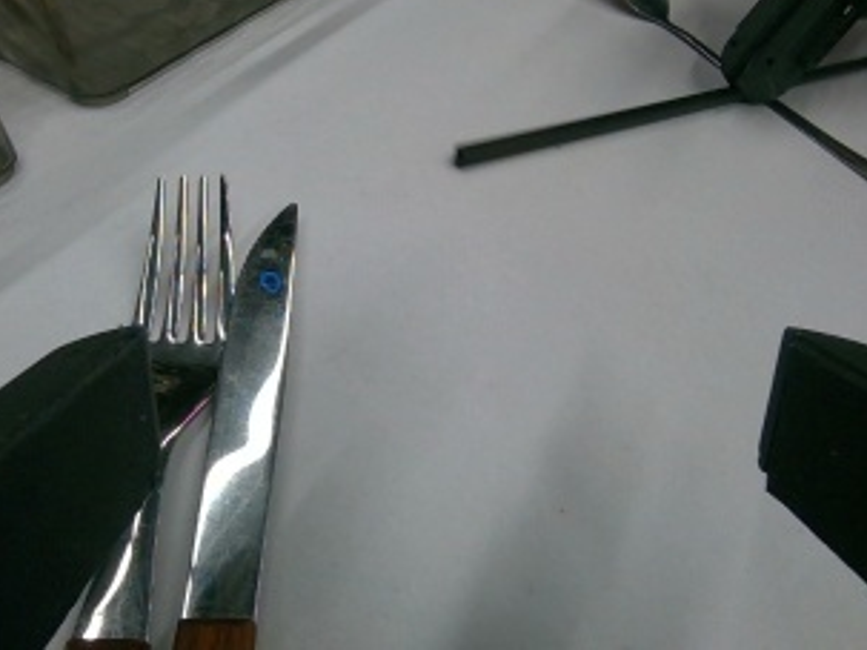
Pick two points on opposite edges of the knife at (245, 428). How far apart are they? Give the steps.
Real span ≈ 1.3 cm
Endpoints: (213, 423), (276, 433)
Span in the image = sqrt((276 - 213)^2 + (433 - 423)^2) = 64 px
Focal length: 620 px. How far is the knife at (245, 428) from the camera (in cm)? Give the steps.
Depth = focal length * real span / span in the image = 620 * 1.3 / 64 = 12.6 cm
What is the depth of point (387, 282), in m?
0.169
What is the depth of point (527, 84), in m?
0.237
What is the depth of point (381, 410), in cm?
14.4
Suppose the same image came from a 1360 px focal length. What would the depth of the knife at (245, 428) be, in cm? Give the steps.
Depth = focal length * real span / span in the image = 1360 * 1.3 / 64 = 27.6 cm
